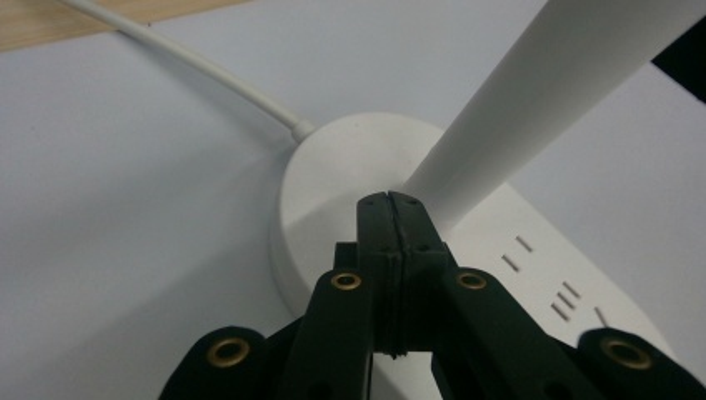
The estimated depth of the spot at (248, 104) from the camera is 6.9 in.
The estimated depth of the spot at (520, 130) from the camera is 3.2 in.
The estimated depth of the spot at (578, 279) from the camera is 5.6 in.
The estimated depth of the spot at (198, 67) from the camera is 6.4 in.
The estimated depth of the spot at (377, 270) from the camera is 3.0 in.
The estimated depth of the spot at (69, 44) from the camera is 6.3 in.
